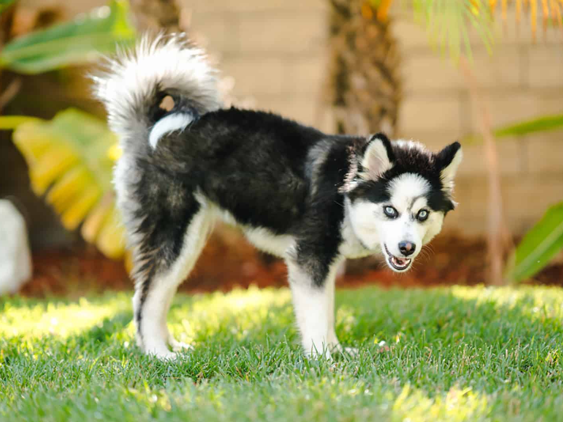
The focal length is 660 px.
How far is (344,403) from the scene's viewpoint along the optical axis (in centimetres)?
260

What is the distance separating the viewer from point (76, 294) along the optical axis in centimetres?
644

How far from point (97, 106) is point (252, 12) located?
2200 mm

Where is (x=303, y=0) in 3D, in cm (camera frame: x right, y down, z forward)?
(26, -251, 790)

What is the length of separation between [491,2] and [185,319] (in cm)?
286

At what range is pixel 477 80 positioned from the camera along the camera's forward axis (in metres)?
7.63

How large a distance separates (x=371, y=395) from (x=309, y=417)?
0.35 m

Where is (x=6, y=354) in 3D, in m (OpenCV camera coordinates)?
(-1.56, 0.81, 3.75)

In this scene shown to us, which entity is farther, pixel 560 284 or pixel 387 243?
pixel 560 284

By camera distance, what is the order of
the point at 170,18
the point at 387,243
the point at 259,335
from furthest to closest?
the point at 170,18
the point at 259,335
the point at 387,243

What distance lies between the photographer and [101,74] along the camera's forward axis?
4.85 metres

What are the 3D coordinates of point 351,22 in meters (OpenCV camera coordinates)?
(0.68, -1.83, 6.46)

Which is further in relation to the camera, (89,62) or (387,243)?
(89,62)

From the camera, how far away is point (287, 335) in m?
4.12

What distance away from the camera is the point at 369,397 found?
2686mm

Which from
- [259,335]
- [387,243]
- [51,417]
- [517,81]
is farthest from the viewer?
[517,81]

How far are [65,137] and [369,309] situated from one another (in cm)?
335

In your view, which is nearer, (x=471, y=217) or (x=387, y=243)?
(x=387, y=243)

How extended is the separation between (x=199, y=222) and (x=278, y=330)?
0.90 m

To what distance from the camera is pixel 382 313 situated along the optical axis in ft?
14.9

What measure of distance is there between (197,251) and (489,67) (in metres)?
5.05

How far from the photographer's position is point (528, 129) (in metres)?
5.85

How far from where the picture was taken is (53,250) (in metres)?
8.19
